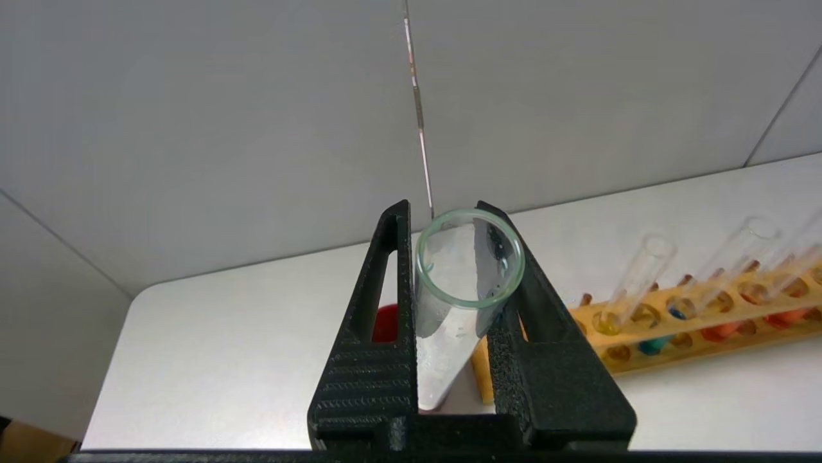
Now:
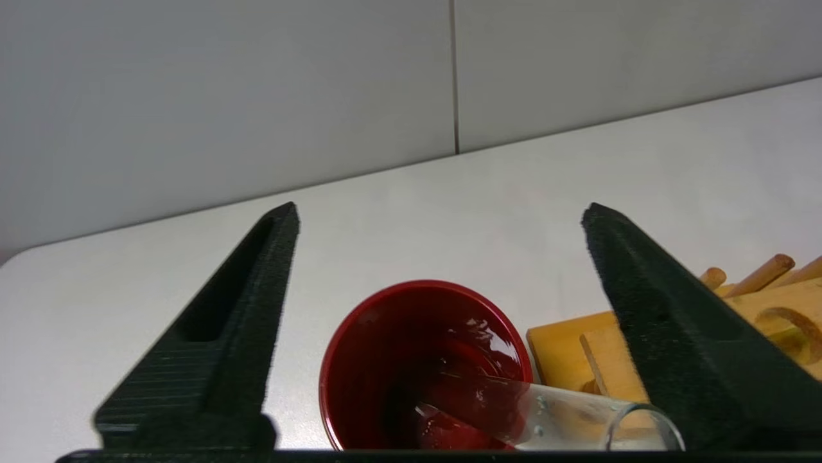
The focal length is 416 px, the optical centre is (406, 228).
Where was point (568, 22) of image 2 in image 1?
[495, 157]
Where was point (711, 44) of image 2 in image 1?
[590, 165]
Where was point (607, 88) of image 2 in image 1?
[529, 190]
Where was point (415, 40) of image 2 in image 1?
[405, 168]
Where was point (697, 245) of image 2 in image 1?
[578, 291]
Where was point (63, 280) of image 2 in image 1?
[179, 305]
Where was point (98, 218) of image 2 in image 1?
[202, 265]
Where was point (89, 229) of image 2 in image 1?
[195, 272]
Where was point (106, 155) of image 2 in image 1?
[219, 228]
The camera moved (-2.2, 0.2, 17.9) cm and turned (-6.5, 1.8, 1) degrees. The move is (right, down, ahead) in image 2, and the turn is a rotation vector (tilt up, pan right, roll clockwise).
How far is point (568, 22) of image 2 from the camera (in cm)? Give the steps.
In image 1: (495, 157)
Lens distortion: small
Corrected for the turn = (495, 157) rotated by (6.5, -1.8, -1) degrees = (482, 106)
Shift in x = 482 − 568 = -86 px
Pixels from centre = 482 − 406 = 76 px
Depth = (focal length × move right − pixels from centre × move ahead) / shift = (416 × (-2.2) − 76 × 17.9) / (-86) = (-915.2 − 1360.4) / (-86) = -2275.6 / (-86) = 26.5 cm
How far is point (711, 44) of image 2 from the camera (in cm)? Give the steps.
In image 1: (590, 165)
Lens distortion: small
Corrected for the turn = (590, 165) rotated by (6.5, -1.8, -1) degrees = (577, 114)
Shift in x = 577 − 711 = -134 px
Pixels from centre = 577 − 406 = 171 px
Depth = (focal length × move right − pixels from centre × move ahead) / shift = (416 × (-2.2) − 171 × 17.9) / (-134) = (-915.2 − 3060.9) / (-134) = -3976.1 / (-134) = 29.7 cm
